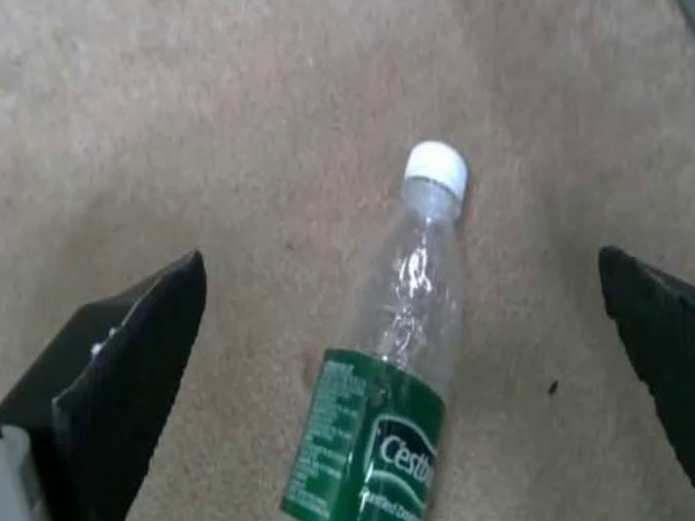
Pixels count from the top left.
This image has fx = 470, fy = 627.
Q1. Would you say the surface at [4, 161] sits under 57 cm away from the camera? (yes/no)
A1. Yes

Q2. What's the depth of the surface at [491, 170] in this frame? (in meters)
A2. 0.264 m

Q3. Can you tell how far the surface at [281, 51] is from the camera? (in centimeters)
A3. 30.2 cm

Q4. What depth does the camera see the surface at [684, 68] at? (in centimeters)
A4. 26.6 cm

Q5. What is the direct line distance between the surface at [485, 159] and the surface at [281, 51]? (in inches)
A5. 5.4 in

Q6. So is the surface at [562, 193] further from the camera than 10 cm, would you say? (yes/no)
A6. Yes

